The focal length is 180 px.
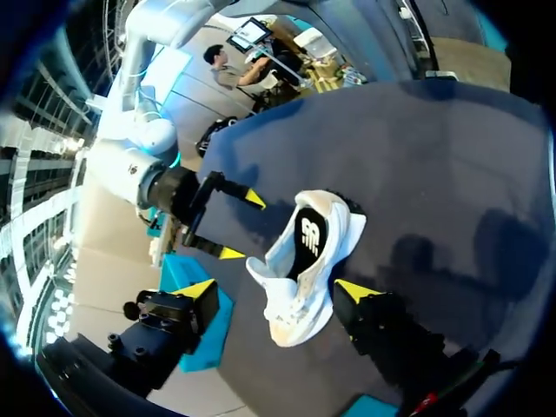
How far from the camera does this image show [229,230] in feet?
1.88

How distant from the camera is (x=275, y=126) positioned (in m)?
0.54

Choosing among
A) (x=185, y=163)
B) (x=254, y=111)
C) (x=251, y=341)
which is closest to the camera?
(x=251, y=341)

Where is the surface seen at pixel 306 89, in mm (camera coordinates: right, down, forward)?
(341, -1420, 1764)

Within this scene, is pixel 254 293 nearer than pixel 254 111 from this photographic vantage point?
Yes

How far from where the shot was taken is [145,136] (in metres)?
0.29

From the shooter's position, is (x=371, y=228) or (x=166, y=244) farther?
(x=166, y=244)

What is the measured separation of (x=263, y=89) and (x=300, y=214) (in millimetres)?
1930

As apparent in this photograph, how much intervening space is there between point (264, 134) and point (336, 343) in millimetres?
609

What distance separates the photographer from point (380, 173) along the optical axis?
283 mm

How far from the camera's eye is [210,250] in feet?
0.88

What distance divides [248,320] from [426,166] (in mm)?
515

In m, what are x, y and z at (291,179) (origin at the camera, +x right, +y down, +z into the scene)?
(0.035, -0.080, 0.434)

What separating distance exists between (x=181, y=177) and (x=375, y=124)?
36.3cm

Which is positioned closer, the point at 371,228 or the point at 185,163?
the point at 371,228

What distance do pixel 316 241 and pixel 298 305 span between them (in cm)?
9.8

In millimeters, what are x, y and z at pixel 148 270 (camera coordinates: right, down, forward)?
(-1877, 851, 2132)

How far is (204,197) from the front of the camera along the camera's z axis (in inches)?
11.12

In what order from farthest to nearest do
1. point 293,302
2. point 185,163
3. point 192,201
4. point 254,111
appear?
point 254,111, point 185,163, point 192,201, point 293,302

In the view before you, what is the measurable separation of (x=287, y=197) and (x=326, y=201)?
196 millimetres

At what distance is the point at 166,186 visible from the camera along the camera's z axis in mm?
212

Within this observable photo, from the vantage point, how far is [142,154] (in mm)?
255

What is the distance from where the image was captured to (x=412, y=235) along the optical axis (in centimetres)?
22.2
